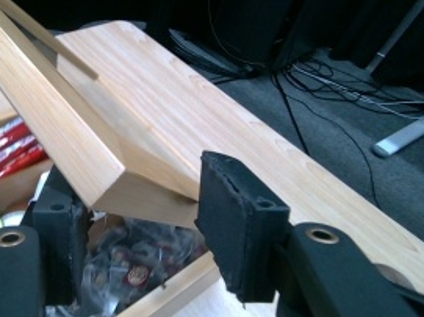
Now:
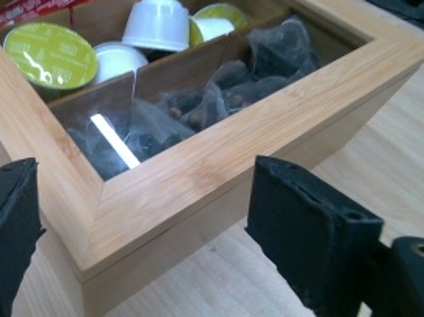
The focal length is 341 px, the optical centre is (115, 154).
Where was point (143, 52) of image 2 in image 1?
hidden
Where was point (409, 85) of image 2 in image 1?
hidden
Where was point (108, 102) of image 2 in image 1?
hidden
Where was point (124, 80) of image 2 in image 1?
hidden
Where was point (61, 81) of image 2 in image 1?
out of view
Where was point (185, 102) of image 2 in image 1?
hidden
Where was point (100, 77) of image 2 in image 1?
hidden
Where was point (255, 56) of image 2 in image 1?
[129, 226]
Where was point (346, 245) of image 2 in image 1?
on the gripper
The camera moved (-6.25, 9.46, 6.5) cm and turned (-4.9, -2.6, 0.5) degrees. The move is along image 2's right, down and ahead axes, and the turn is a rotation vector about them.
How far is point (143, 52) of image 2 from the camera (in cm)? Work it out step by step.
In image 1: hidden, so can't triangulate
Depth ≈ 22.2 cm
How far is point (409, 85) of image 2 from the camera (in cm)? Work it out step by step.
In image 1: hidden, so can't triangulate
Depth ≈ 30.5 cm
